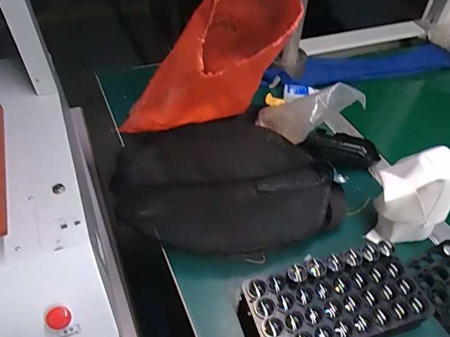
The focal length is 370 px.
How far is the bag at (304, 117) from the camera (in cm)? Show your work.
Edges: (263, 127), (364, 94)
Real span ~ 16.0 cm
Span in pixels = sqrt((364 - 263)**2 + (127 - 94)**2) = 106 px
Distance from the camera = focal length * real span / span in pixels = 370 * 16.0 / 106 = 55.8 cm
